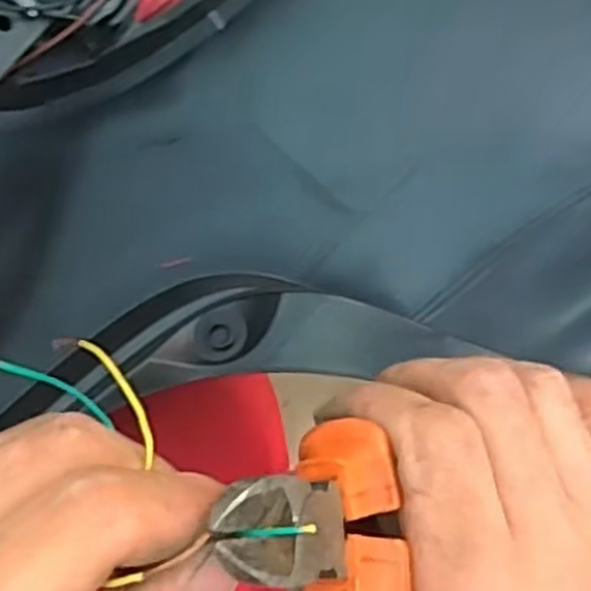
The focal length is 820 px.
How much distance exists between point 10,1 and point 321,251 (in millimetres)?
203

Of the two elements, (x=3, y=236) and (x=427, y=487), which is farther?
(x=3, y=236)

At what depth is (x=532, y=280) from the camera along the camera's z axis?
1.554 feet

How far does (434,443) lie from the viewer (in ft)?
0.681

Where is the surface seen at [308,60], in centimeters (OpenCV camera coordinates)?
(0.5, -12.5, 44.6)

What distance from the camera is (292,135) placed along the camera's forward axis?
0.454 meters

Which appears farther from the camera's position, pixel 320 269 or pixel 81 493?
pixel 320 269

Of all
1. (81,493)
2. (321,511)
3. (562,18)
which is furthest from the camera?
(562,18)

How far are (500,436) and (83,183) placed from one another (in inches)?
11.97

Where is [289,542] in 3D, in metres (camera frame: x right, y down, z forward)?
(-0.002, 0.056, 0.186)

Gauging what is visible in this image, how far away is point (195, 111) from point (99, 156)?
0.192 ft

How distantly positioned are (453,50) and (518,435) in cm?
27.1

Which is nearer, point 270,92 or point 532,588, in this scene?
point 532,588

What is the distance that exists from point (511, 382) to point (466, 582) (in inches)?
2.11

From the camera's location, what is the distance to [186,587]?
0.179 m

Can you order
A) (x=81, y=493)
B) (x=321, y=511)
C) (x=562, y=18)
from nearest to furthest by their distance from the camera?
(x=81, y=493)
(x=321, y=511)
(x=562, y=18)

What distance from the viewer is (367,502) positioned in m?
0.206

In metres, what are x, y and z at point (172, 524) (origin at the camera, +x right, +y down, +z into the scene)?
(-0.026, 0.049, 0.172)

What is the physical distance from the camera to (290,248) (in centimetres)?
46.1

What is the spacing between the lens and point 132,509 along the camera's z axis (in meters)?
0.167

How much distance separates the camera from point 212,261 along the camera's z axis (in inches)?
18.22

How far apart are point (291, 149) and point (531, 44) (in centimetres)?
12.8

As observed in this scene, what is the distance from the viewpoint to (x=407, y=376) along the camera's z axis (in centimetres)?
23.7
